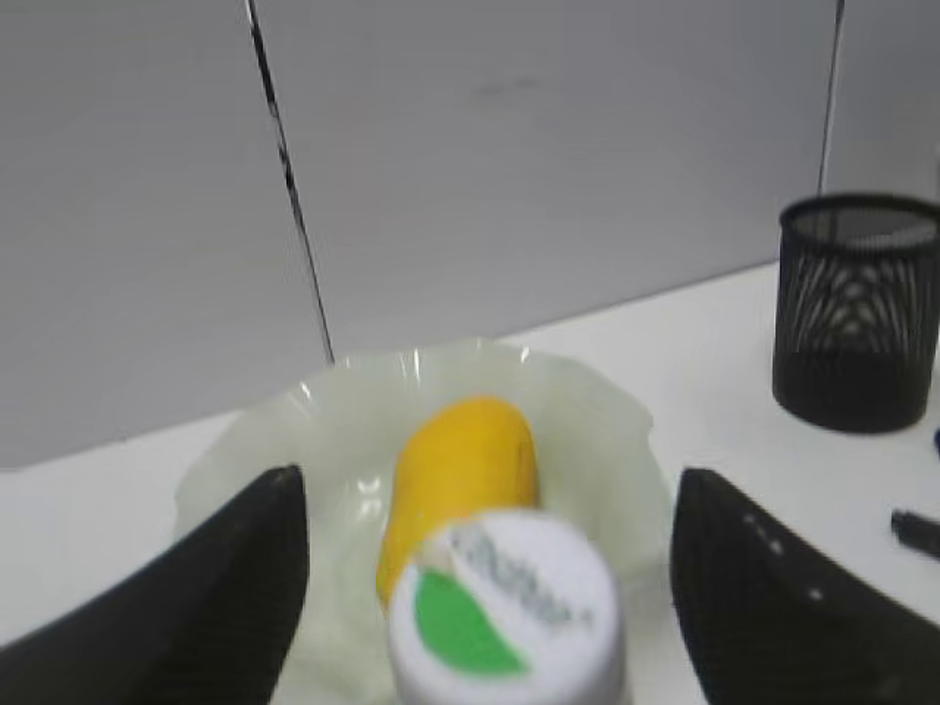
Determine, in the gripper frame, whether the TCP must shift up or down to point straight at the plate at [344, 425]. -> down
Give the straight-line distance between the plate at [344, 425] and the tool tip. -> about 0.266 meters
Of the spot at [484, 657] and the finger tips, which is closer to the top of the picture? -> the finger tips
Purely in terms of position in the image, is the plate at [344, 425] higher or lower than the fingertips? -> higher
